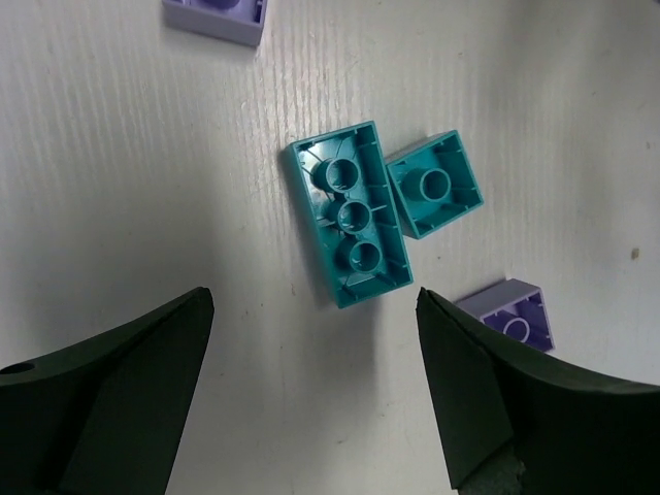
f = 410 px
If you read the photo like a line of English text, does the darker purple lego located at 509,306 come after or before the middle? after
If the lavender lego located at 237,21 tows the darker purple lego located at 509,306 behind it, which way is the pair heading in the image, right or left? left
